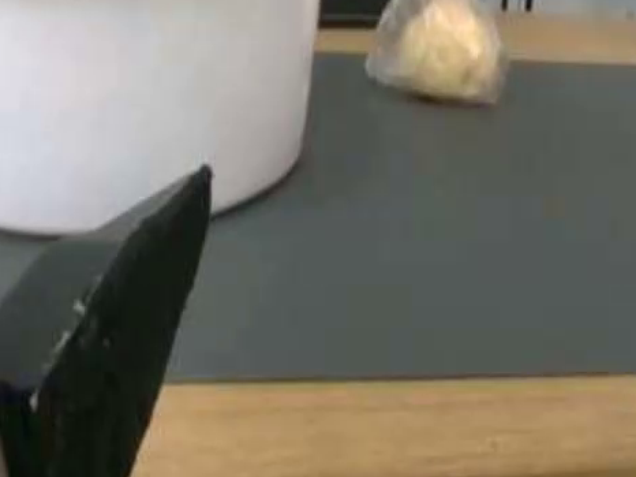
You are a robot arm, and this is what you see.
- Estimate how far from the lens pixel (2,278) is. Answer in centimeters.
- Roughly 26.9 cm from the viewpoint.
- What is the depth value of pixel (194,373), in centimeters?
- Around 22.5 cm.
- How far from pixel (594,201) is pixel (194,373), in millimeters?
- I get 217 mm.
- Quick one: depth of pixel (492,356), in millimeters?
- Roughly 230 mm from the viewpoint.
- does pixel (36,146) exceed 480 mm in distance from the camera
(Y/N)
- N
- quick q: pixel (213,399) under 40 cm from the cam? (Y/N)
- Y
